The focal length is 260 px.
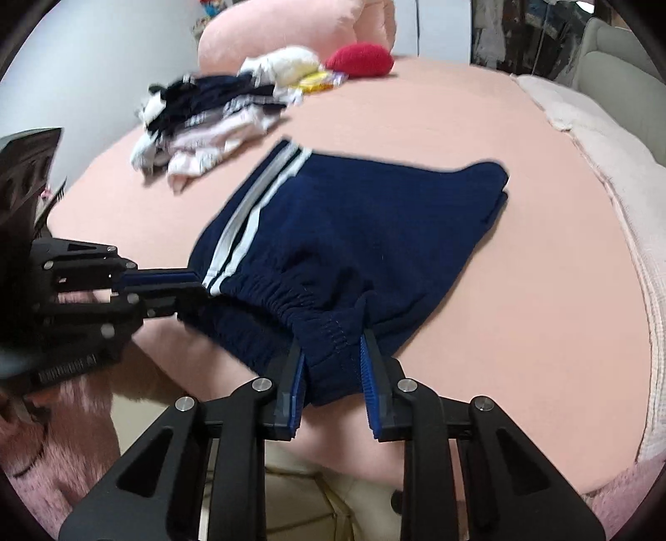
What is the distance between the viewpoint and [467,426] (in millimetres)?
60

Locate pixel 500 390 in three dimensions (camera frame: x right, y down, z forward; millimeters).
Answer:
(108, 74, 125)

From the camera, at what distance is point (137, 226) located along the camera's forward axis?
0.887ft

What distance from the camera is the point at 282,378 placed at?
8.4 cm

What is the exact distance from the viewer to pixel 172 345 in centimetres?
17.0

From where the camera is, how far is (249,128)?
0.327m

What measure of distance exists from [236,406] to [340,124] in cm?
39.4

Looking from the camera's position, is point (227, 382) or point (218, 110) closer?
point (227, 382)

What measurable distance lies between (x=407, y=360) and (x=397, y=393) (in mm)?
78

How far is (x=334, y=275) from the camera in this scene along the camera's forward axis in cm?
16.5

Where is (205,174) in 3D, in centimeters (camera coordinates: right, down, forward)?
(-17.8, -14.4, 31.2)

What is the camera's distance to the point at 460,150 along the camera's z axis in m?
0.282

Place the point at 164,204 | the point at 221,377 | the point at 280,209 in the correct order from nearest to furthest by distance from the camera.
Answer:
the point at 221,377 → the point at 280,209 → the point at 164,204

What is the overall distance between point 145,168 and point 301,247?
0.363m

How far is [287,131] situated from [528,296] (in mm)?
383

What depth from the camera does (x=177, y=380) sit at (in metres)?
0.154

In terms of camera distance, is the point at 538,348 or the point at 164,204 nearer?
the point at 538,348
